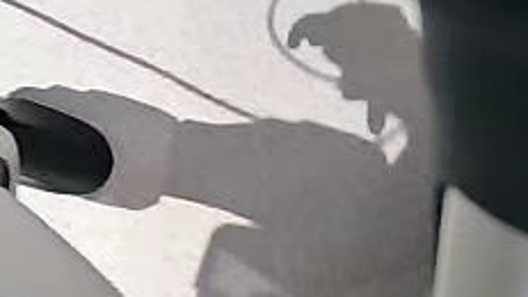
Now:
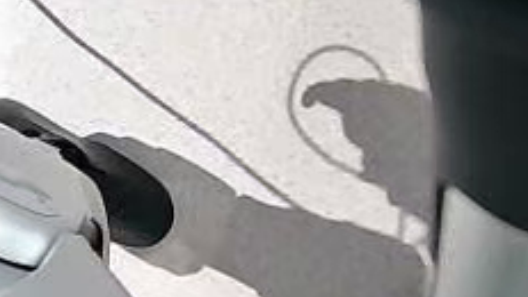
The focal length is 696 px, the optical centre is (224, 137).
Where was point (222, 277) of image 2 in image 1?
[185, 204]
